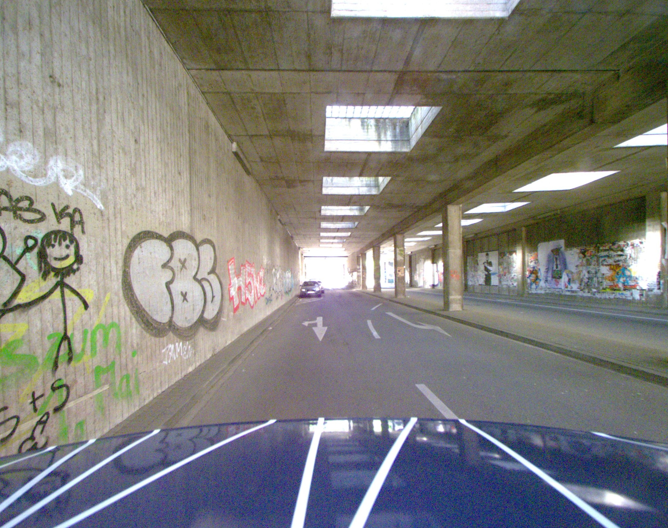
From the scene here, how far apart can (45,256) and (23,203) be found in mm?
392

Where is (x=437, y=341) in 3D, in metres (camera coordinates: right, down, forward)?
(2.54, 1.95, 6.86)

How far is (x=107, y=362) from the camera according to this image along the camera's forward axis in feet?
8.44

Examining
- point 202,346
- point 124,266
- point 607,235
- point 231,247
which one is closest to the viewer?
point 124,266

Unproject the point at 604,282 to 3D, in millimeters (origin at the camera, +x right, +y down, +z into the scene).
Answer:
(12618, 901, 13473)

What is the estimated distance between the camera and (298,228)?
720 inches

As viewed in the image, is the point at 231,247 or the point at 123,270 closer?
the point at 123,270

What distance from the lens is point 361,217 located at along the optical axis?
15171 mm

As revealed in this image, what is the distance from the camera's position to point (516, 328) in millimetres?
7619

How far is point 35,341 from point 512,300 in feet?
67.7

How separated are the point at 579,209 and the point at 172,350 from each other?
18605 mm

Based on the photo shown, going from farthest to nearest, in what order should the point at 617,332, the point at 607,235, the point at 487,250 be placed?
the point at 487,250 → the point at 607,235 → the point at 617,332

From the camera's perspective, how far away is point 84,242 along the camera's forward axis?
2.42m

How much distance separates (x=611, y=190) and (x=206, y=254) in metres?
15.5

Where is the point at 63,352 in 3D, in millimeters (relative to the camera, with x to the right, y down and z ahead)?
(-2266, 736, 2133)

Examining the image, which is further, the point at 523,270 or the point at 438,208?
the point at 523,270

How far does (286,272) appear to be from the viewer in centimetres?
1749

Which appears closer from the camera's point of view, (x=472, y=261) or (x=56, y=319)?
(x=56, y=319)

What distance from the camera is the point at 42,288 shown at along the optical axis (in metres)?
1.99

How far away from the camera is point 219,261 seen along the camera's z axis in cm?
576

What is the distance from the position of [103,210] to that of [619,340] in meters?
10.0

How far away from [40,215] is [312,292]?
20.1 metres

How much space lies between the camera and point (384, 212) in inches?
555
